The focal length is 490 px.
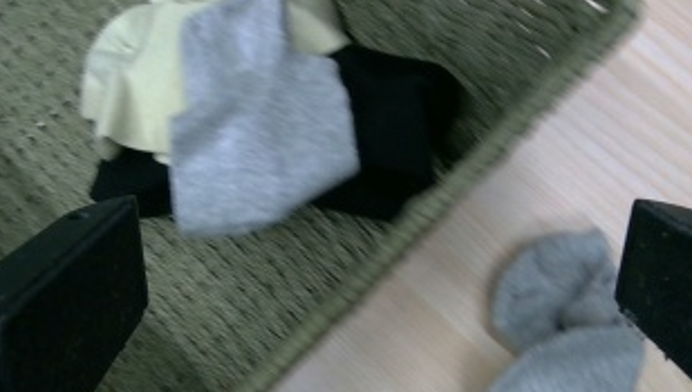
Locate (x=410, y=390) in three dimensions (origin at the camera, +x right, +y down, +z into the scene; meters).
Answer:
(0.033, 0.098, 0.247)

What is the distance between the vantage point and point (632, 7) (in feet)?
0.443

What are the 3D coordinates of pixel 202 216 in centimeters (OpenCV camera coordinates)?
(-5.8, 0.8, 19.5)

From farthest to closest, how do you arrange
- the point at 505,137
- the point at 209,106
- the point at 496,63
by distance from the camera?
the point at 496,63
the point at 209,106
the point at 505,137

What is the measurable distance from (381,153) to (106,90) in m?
0.138

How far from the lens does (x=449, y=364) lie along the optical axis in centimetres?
24.7

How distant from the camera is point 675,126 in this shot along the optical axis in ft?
0.814

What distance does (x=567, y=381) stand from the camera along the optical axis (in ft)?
0.792

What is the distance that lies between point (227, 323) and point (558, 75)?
19.6 centimetres

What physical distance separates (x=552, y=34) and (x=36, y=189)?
271 mm

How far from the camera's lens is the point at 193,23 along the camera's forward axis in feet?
0.721

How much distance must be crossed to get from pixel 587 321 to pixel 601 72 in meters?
0.127

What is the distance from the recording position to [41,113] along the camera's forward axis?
27.3cm

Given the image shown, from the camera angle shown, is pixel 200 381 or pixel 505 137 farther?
pixel 200 381

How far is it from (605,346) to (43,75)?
1.095 ft

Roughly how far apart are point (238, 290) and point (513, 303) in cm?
13.9

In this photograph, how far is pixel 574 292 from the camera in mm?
239

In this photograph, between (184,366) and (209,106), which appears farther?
(184,366)

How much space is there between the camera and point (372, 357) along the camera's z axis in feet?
0.821

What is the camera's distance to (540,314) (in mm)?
240

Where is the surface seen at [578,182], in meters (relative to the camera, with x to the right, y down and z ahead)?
(0.119, -0.007, 0.249)

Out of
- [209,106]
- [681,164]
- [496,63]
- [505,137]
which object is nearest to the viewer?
[505,137]

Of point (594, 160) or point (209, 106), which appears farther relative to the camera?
point (594, 160)
